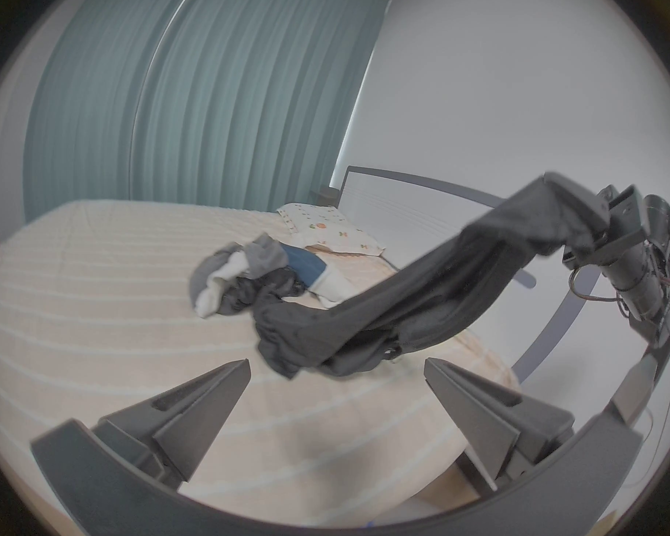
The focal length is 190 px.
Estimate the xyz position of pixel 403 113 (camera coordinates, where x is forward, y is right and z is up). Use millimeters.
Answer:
(860, 387, 877)

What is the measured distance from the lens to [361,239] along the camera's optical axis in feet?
3.114

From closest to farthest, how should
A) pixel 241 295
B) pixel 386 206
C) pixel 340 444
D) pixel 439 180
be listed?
pixel 340 444
pixel 241 295
pixel 439 180
pixel 386 206

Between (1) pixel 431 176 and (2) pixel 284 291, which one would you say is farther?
(1) pixel 431 176

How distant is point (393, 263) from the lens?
889mm

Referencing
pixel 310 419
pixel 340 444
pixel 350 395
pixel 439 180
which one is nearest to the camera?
pixel 340 444

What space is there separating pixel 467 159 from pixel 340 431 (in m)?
0.889

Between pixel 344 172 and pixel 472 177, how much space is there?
107.2 cm

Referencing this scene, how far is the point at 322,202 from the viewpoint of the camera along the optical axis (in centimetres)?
153.7

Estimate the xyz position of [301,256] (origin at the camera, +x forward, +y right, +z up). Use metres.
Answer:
(0.541, -0.097, 0.033)

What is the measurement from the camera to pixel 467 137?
1.836ft

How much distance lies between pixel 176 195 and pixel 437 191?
1771 millimetres

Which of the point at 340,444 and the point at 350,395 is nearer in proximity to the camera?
the point at 340,444

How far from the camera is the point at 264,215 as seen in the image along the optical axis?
1139 mm

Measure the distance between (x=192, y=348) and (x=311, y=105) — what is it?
1775mm

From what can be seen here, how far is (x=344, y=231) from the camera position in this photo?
0.916 meters

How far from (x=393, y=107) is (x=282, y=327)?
4.401 feet

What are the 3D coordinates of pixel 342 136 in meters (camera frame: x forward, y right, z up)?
(1.474, 0.067, 1.161)

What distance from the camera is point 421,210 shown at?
757 millimetres

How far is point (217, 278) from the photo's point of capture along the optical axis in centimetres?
35.6

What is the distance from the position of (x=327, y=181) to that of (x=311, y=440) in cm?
178.8

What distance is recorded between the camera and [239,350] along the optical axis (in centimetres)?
31.8

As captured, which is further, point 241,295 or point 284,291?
point 284,291
